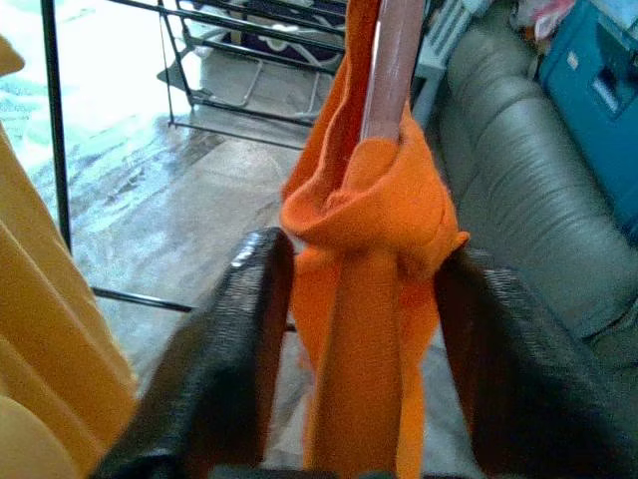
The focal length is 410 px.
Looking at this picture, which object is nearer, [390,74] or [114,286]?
[390,74]

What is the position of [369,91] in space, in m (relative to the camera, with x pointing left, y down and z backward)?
(-0.012, -0.034, -0.096)

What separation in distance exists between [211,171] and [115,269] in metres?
0.393

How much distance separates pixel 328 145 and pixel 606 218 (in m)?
0.671

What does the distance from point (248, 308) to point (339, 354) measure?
2.2 cm

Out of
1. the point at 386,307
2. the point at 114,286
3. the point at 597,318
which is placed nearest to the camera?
the point at 386,307

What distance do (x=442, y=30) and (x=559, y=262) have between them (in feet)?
2.754

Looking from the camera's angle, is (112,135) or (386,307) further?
(112,135)

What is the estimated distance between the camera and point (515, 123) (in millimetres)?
859

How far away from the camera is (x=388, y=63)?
95 mm

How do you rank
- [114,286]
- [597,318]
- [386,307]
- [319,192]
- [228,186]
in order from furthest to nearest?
[228,186] > [114,286] > [597,318] > [319,192] > [386,307]

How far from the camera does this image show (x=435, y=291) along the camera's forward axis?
0.095m

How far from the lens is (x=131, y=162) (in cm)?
111.7

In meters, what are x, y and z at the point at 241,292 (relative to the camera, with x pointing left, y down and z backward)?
(0.013, 0.010, -0.069)

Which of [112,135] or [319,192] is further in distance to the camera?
[112,135]

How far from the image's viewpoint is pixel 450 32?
116.7 cm

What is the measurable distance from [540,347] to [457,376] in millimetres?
25

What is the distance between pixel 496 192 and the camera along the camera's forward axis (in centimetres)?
83.8

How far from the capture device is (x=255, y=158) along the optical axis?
1.219 metres

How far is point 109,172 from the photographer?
1077 millimetres

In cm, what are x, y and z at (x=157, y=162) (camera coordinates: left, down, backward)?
(45.5, -20.6, -113.5)

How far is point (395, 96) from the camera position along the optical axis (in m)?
0.092

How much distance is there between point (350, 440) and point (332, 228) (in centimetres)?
3.9
